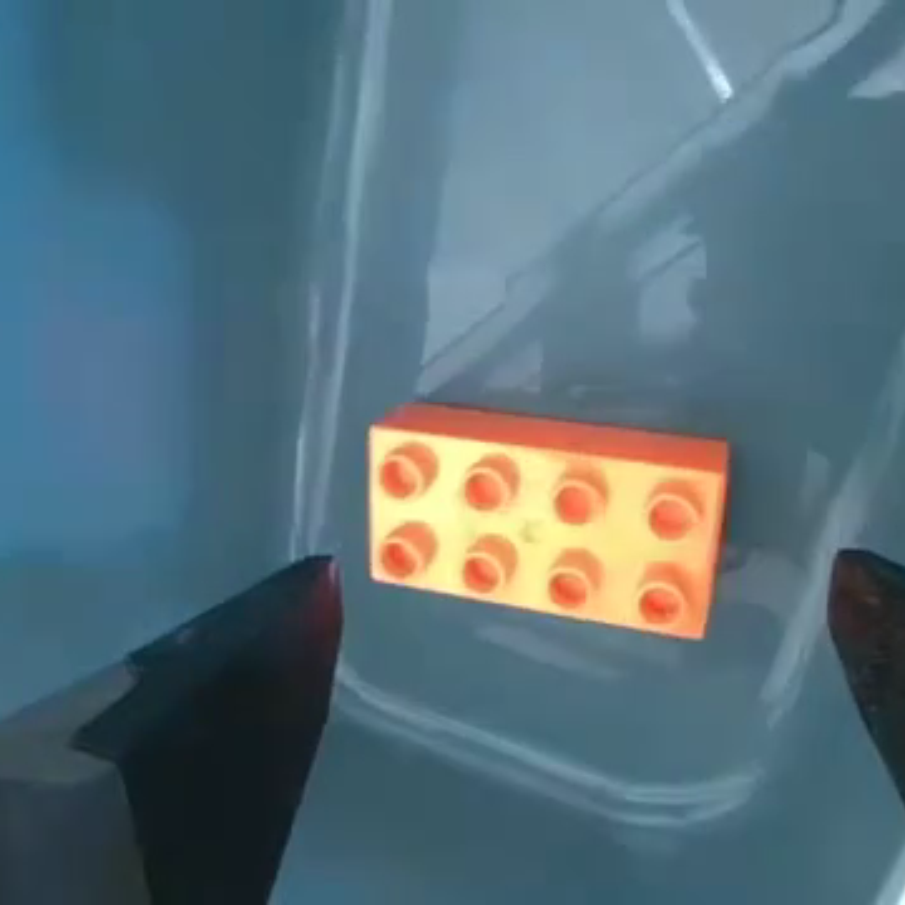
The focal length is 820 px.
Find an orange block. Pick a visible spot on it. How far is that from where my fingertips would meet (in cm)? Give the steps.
Where the fingertips would meet: pixel (587, 603), depth ≈ 11.0 cm
Orange block: pixel (549, 519), depth ≈ 13.5 cm
Forward = object depth - fingertip depth = 13.5 - 11.0 = 2.5 cm
Right of the fingertips ≈ -0.4 cm
Down from the fingertips ≈ -1.0 cm
Total distance = √(forward² + right² + down²) = √(2.5² + (-0.4)² + (-1.0)²) = 2.7 cm
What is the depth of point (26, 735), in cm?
6.1
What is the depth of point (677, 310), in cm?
14.6
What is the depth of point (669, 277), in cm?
14.5
